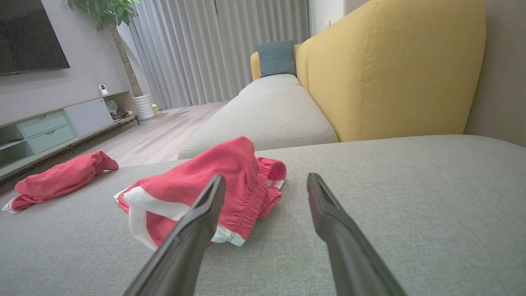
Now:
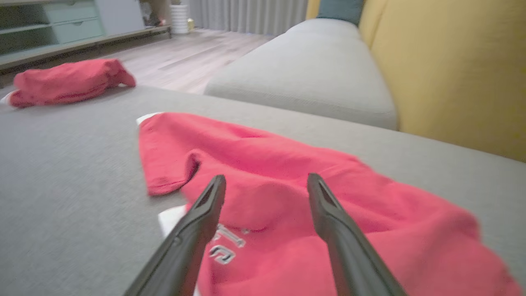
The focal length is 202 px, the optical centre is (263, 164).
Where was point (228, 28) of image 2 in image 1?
[190, 104]
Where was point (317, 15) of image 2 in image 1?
[261, 75]
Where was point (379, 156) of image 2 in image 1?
[311, 161]
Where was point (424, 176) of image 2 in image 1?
[342, 165]
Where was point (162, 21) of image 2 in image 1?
[129, 112]
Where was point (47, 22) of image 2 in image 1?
[22, 138]
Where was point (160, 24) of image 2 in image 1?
[127, 115]
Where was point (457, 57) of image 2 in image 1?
[352, 80]
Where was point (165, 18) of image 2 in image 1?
[131, 109]
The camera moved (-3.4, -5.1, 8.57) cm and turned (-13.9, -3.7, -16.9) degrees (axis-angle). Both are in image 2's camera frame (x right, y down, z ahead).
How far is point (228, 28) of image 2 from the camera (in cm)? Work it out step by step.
Same point in image 1: (190, 104)
Lens distortion: small
With the camera's turn undone = (190, 104) rotated by (13.9, 3.7, 16.9) degrees = (227, 28)
Disparity in x = 227 − 228 = -1 px, too small to triangulate
Depth by eye ≈ 344.8 cm
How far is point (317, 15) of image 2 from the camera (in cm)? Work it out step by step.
Same point in image 1: (261, 75)
Lens distortion: small
With the camera's turn undone = (261, 75) rotated by (13.9, 3.7, 16.9) degrees = (313, 14)
Disparity in x = 313 − 317 = -4 px, too small to triangulate
Depth by eye ≈ 221.2 cm
